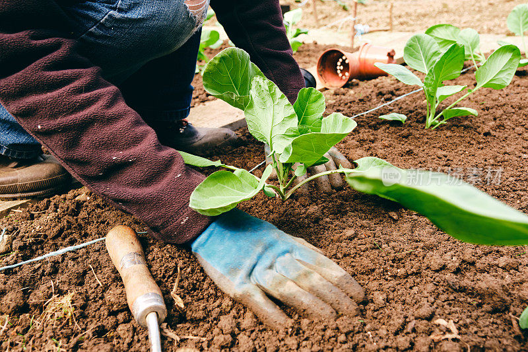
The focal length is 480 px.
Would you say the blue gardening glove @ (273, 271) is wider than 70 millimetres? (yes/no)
Yes.
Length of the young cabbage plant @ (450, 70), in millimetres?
Best guess, 229 millimetres.
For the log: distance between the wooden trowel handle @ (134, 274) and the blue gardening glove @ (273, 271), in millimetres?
That's roughly 160 millimetres.
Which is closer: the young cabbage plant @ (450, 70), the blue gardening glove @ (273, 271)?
Should be the blue gardening glove.
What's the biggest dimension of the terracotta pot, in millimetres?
That's around 183 millimetres.
